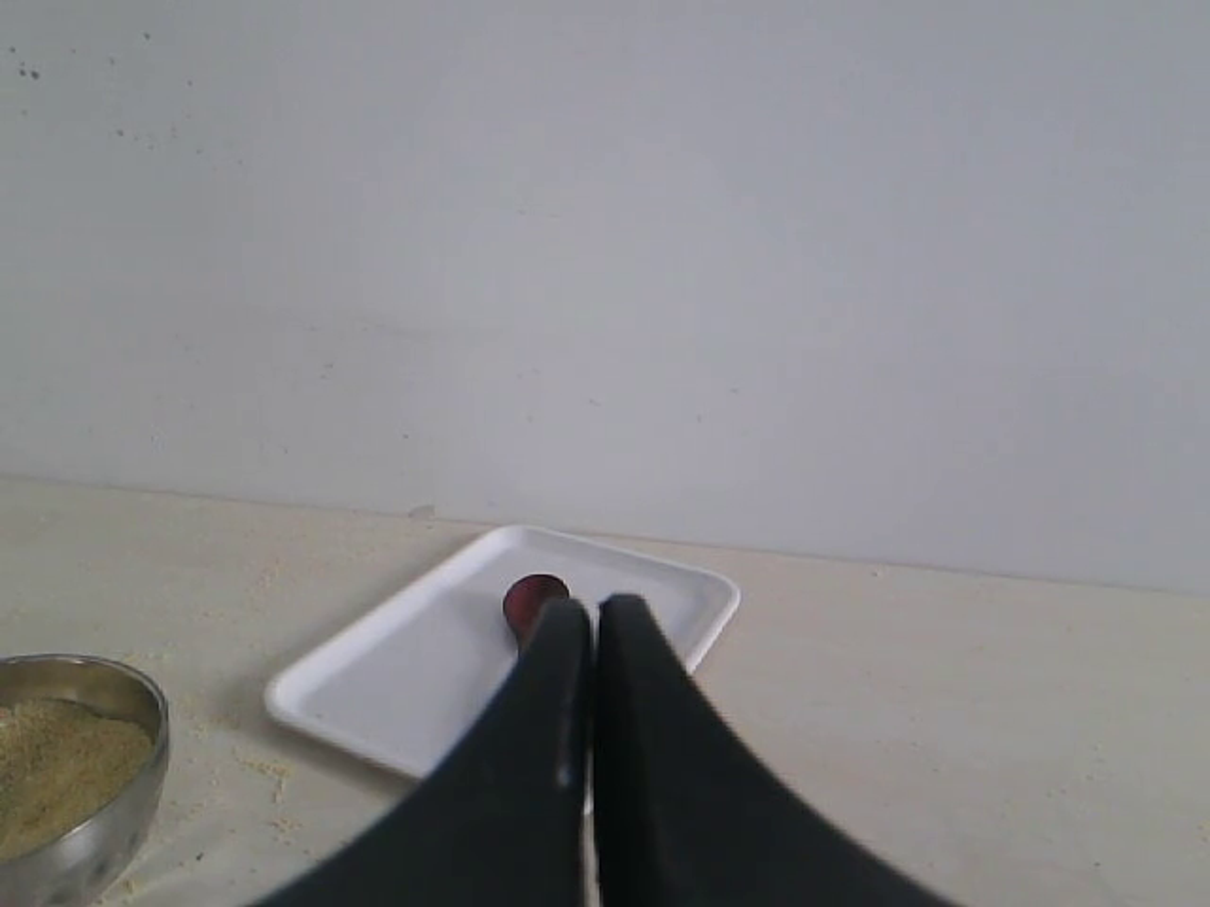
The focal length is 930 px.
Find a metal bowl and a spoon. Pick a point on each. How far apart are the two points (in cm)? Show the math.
Metal bowl: pixel (69, 870), depth ≈ 32.7 cm
Spoon: pixel (532, 590), depth ≈ 59.5 cm
Gap across the image ≈ 14.8 cm
Depth gap = 59.5 - 32.7 = 26.8 cm
Distance = sqrt(gap across the image^2 + depth gap^2) = sqrt(14.8^2 + 26.8^2) = 30.6 cm
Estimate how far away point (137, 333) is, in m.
0.719
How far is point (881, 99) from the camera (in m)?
0.580
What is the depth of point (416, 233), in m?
0.657
